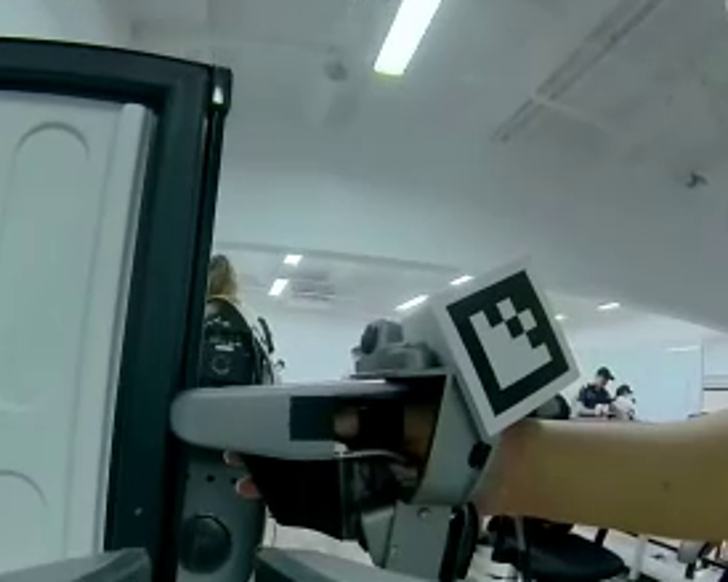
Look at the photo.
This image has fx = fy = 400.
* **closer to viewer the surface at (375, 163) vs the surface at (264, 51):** The surface at (264, 51)
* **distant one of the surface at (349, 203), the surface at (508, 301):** The surface at (349, 203)
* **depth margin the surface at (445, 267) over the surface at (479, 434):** 3.06 m
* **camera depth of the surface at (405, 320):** 0.24 m
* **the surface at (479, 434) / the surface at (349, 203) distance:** 2.96 m
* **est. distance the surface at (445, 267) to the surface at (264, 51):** 1.94 m
